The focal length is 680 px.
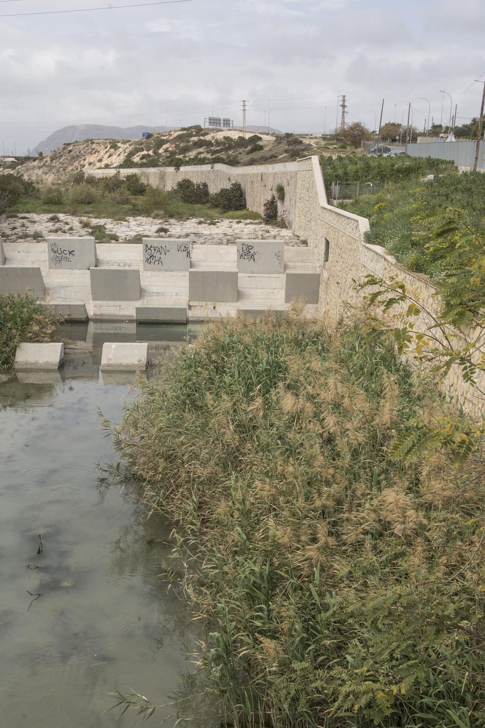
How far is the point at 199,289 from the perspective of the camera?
800 inches

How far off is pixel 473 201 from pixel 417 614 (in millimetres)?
11042

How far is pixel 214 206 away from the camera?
36708mm

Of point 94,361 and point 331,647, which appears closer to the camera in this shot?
point 331,647

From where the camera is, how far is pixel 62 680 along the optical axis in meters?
5.63

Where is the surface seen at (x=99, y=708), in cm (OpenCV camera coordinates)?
(-115, 277, 532)

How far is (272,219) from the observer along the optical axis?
103 ft

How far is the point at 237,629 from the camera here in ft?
18.1

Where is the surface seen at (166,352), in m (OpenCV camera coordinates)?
(-1.89, -0.29, 16.96)

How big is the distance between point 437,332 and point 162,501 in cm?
423

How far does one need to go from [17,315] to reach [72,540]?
853cm

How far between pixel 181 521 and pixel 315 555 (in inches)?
107

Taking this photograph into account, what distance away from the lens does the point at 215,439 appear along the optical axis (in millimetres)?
8177

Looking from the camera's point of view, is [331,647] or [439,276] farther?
[439,276]

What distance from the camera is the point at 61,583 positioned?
6989mm

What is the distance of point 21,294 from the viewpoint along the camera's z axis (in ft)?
64.0

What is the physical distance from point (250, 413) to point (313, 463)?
1.71 meters

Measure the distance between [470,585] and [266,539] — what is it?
220 cm

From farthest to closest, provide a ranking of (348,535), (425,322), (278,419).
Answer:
(425,322) → (278,419) → (348,535)

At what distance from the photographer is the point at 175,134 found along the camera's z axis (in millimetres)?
63631

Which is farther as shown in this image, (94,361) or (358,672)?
(94,361)

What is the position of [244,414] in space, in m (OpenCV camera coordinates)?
(0.02, 0.63, 8.32)

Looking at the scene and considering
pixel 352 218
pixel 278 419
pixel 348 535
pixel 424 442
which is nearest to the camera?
pixel 424 442
